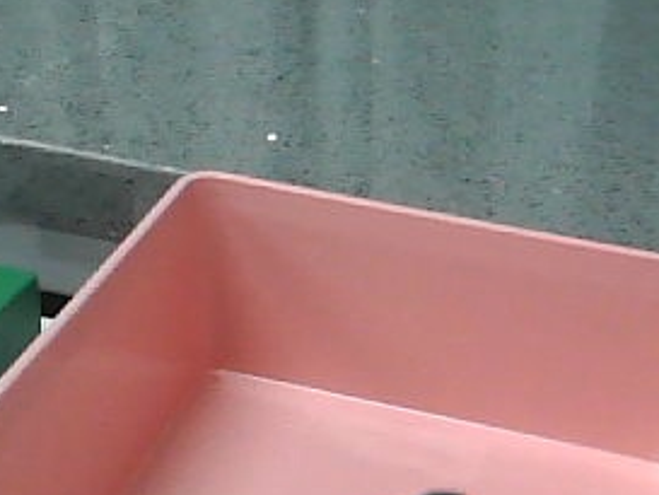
Where along the depth axis is the pink bin seen at <455, 237>, counting from the camera? Roughly is fine. Answer in a sentence.
Measured from the camera, the pink bin seen at <455, 237> is 49 cm away.
Where along the depth axis is the point at <155, 484>, counting from the camera? Roughly is fine. Answer in a sentence.
Measured from the camera, the point at <155, 484> is 49 cm away.
Where along the depth axis is the point at <517, 300>, counting from the camera? Roughly is fine. Answer in a sentence.
Measured from the camera, the point at <517, 300> is 50 cm away.
Where along the depth axis is the point at <249, 257>, counting from the camera? Roughly is fine. Answer in a sentence.
Measured from the camera, the point at <249, 257> is 52 cm away.
Where along the depth axis is the point at <66, 71>, counting from the camera? Roughly is fine. Answer in a sentence.
Measured from the camera, the point at <66, 71> is 62 cm away.
Where along the depth axis is the point at <467, 114>, counting from the camera? Roughly is fine. Answer in a sentence.
Measured from the camera, the point at <467, 114> is 61 cm away.
The point at <450, 73> or the point at <409, 339>, which one's closer? Answer in a sentence.
Of the point at <409, 339> and the point at <450, 73>, nearest the camera position is the point at <409, 339>.
